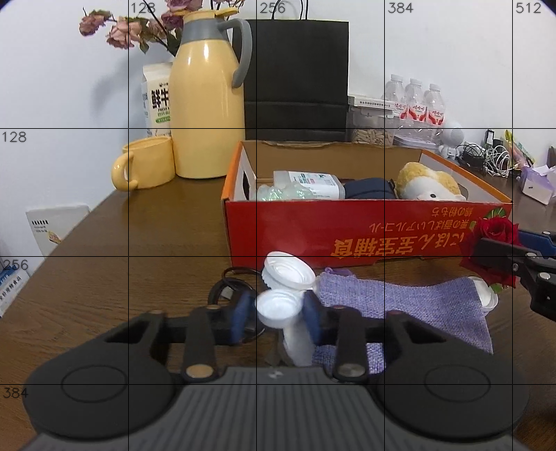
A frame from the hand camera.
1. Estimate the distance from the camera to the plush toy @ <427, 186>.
Looks like 26.2 cm.
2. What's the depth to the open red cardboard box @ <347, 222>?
Looks like 20.4 cm.
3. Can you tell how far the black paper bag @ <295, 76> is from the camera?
Approximately 48.5 cm.
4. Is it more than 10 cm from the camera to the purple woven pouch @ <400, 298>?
Yes.
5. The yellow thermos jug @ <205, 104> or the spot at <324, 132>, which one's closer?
The yellow thermos jug @ <205, 104> sits closer.
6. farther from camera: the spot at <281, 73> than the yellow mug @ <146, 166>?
Yes.
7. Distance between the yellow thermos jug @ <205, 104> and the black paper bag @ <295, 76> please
The distance is about 22.8 cm.
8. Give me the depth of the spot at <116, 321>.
About 17.4 cm.
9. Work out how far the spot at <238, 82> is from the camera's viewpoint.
About 37.3 cm.
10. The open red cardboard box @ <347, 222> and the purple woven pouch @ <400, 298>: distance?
Around 7.4 cm, point to point.
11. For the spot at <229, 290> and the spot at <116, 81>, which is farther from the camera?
The spot at <116, 81>, I'd say.
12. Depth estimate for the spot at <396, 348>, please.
7.1 cm.
